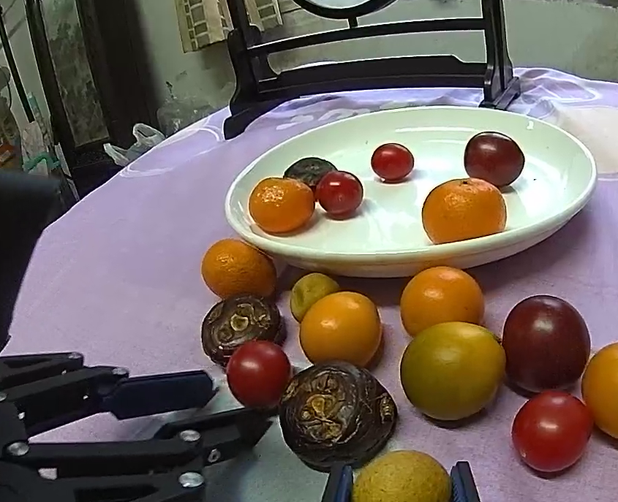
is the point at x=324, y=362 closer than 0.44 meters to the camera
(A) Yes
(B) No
A
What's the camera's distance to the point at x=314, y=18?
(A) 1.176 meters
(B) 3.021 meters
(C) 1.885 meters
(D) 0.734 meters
A
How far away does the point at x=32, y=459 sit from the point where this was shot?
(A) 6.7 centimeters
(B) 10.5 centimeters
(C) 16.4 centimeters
B
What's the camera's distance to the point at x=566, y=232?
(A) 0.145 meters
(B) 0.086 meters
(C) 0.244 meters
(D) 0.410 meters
C
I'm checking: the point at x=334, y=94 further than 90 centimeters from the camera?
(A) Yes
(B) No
B
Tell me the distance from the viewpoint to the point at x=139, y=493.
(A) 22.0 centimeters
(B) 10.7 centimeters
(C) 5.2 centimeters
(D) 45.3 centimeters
B
